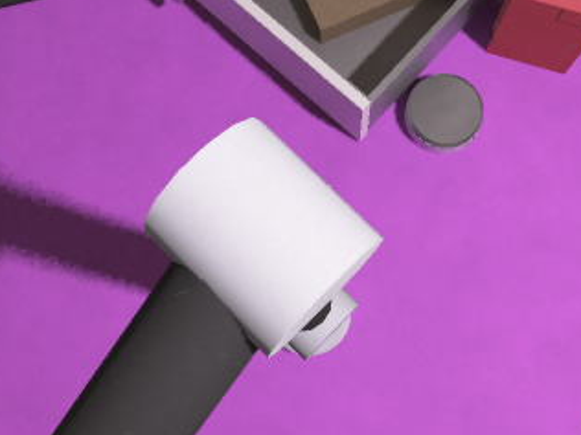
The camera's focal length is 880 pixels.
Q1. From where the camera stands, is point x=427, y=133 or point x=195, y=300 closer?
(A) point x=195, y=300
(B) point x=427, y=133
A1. (A) point x=195, y=300

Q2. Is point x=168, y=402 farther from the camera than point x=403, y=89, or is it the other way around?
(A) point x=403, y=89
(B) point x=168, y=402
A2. (A) point x=403, y=89

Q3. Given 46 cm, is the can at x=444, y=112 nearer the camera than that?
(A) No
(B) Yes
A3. (A) No

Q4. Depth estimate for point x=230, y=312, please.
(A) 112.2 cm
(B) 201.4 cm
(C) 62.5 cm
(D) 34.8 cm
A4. (D) 34.8 cm

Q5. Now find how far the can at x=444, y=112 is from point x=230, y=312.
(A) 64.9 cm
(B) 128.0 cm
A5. (A) 64.9 cm

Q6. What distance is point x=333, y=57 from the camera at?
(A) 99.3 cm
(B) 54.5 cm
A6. (A) 99.3 cm

